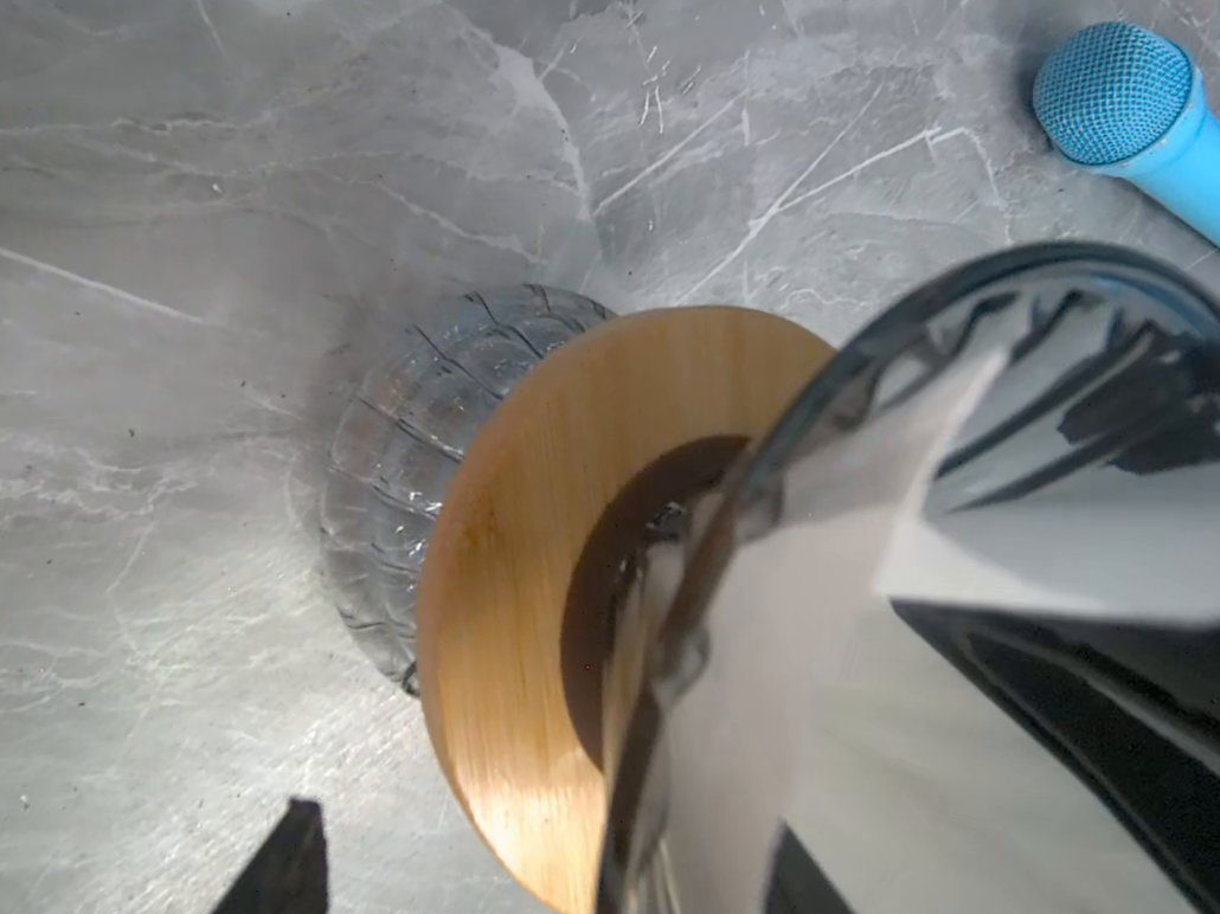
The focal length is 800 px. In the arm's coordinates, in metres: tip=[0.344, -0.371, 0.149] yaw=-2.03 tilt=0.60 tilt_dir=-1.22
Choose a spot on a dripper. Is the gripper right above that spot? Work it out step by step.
Dripper: pixel (519, 581)
Spot straight below the gripper: (442, 744)
Error right in the image ≈ 0.013 m
Error up in the image ≈ 0.022 m
Image right, in the arm's axes = (cos(yaw), sin(yaw)) = (cos(-2.03), sin(-2.03)) = (-0.443, -0.896)
Image up, in the arm's axes = (-sin(yaw), cos(yaw)) = (0.896, -0.443)
Move = error right × image right + error up × image up = 0.013 × (-0.443, -0.896) + 0.022 × (0.896, -0.443) = (0.014, -0.021) m
Goal = tip + move = (0.344, -0.371) + (0.014, -0.021) = (0.358, -0.392) m
Distance to move = √(0.014² + (-0.021)²) = 0.025 m
Lined up (within 0.02 m)? 0.025 ≥ 0.02, so no
